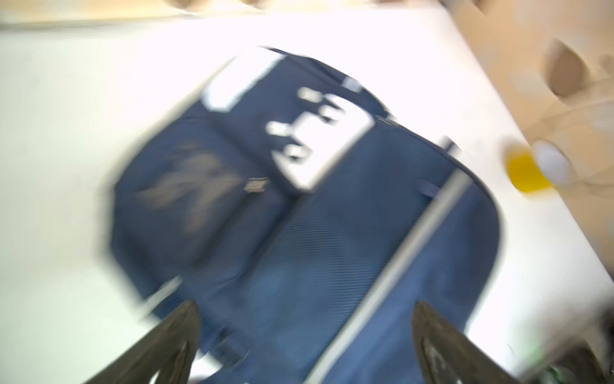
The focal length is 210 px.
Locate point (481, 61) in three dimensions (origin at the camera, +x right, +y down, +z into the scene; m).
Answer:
(0.467, -0.321, 0.568)

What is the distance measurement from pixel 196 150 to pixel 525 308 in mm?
550

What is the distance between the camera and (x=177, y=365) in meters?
0.082

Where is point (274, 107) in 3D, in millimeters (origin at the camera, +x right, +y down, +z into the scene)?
(-42, -104, 284)

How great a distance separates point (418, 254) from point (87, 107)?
18.77 inches

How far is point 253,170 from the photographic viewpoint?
25.4 cm

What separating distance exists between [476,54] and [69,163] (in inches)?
34.82

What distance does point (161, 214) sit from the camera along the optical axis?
24.5 cm

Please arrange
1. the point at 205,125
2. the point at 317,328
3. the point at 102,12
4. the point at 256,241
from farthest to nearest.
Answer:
the point at 102,12, the point at 205,125, the point at 256,241, the point at 317,328

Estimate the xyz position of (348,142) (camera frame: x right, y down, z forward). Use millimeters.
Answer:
(49, -53, 248)

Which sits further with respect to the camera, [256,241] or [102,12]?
[102,12]

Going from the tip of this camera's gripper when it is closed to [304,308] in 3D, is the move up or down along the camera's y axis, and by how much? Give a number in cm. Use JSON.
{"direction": "down", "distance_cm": 5.0}

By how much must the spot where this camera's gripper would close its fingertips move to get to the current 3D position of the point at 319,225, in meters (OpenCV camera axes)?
(0.014, -0.018, 0.121)

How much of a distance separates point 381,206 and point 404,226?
0.028 meters

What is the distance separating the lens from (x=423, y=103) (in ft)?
1.444

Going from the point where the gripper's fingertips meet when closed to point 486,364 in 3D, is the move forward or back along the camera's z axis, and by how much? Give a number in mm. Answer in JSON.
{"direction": "back", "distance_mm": 34}

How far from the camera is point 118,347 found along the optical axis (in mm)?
243

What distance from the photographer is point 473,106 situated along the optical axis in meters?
0.465

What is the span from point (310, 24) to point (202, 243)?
0.461 m

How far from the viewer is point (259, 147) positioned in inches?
10.33

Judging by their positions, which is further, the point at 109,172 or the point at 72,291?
the point at 109,172

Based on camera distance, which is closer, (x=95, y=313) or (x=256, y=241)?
(x=256, y=241)

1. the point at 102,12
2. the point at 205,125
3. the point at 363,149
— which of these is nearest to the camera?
the point at 363,149

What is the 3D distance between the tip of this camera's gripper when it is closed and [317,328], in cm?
11.7

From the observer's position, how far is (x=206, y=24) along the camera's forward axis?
0.408 m

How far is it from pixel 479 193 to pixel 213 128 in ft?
1.046

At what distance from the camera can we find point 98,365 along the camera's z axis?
23.6cm
